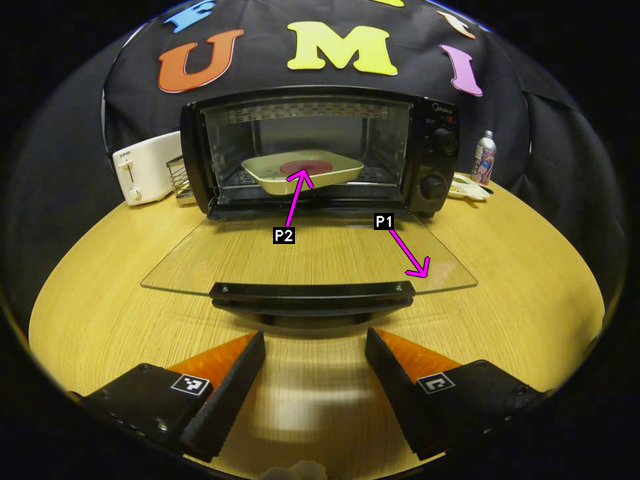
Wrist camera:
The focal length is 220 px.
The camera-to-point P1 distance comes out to 18.4 centimeters.
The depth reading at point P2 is 26.8 centimeters.
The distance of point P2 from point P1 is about 20.4 centimeters.
